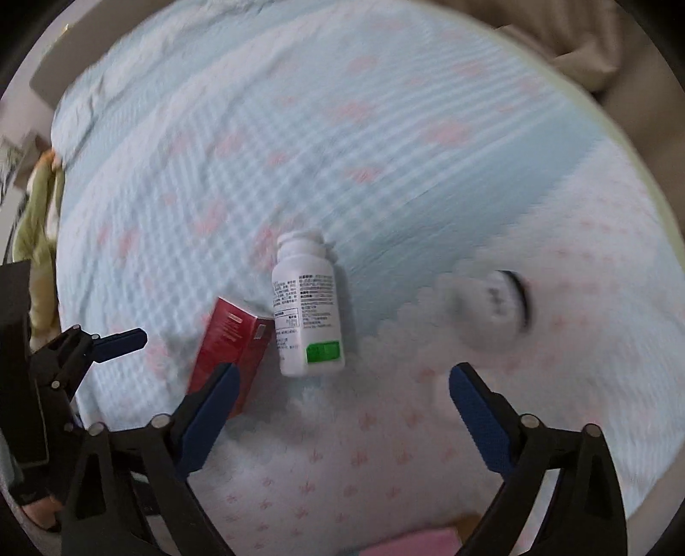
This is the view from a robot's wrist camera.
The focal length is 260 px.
Question: Quick one: in the image, is the jar at 492,308 right of the bottle at 307,308 or left of it? Format: JSON
Answer: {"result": "right"}

Question: Quick one: the bottle at 307,308 narrower than 0.1 meters? Format: JSON
Answer: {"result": true}

